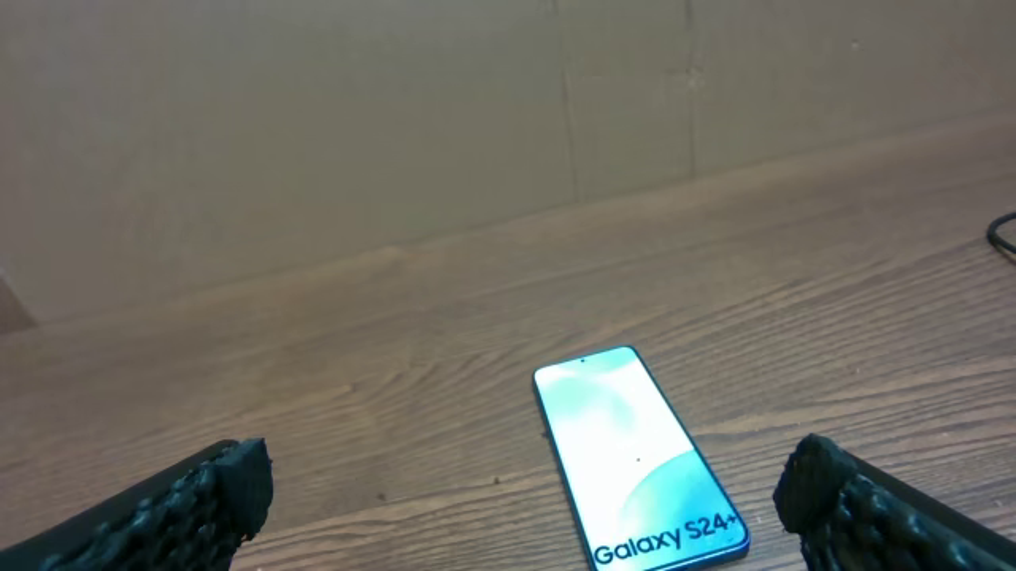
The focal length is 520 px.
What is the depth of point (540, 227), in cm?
59.2
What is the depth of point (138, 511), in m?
0.068
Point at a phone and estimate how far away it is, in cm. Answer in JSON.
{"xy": [658, 517], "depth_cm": 24.9}
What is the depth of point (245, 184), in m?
0.573
